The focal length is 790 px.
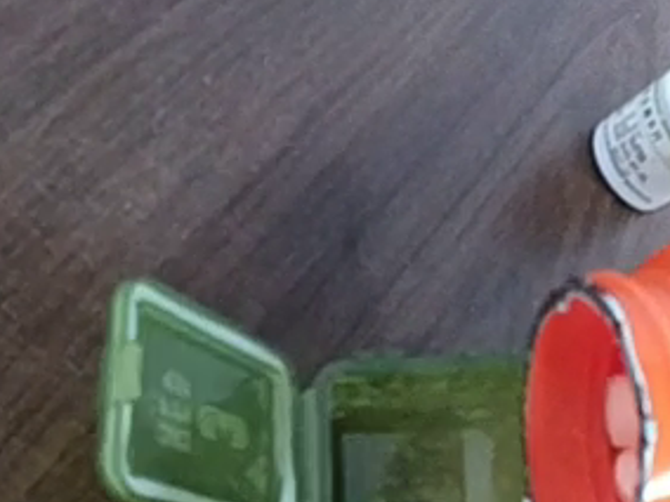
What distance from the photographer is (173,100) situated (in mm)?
158

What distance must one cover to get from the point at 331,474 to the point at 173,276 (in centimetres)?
4.8

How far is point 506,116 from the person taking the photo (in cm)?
20.2

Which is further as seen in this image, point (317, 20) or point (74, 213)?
point (317, 20)

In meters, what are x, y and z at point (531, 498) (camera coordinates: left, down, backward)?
(-0.027, 0.033, -0.101)

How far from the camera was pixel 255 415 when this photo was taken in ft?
0.375

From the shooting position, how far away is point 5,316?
0.125m

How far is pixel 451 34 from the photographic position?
0.206 m

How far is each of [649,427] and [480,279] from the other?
3.71 inches

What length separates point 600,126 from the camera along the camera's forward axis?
0.215 metres

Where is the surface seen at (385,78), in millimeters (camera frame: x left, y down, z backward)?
(-12, -41, -188)

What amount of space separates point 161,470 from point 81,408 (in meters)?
0.036

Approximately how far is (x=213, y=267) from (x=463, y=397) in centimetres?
5.3

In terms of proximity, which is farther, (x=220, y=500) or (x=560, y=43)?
(x=560, y=43)

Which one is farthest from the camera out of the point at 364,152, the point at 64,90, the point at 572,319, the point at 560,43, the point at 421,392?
the point at 560,43

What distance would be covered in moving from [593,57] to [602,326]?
0.165 meters

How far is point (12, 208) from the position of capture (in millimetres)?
133

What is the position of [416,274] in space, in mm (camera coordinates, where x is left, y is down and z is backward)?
(-17, 5, -168)

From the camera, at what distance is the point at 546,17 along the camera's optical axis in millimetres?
232

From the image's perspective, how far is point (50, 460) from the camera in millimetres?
119

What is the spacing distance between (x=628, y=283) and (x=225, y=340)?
0.184ft

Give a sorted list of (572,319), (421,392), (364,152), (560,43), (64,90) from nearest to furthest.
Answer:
(572,319) → (421,392) → (64,90) → (364,152) → (560,43)

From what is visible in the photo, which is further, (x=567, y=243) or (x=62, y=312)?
(x=567, y=243)
